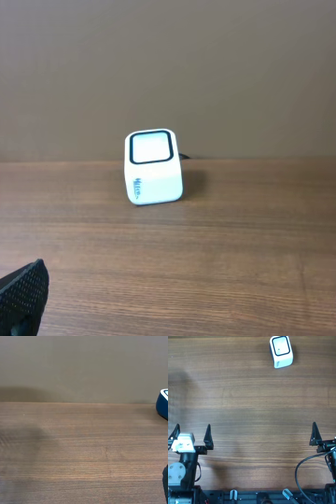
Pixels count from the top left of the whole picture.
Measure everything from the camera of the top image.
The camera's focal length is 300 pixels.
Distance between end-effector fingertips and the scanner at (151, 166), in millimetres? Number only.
396
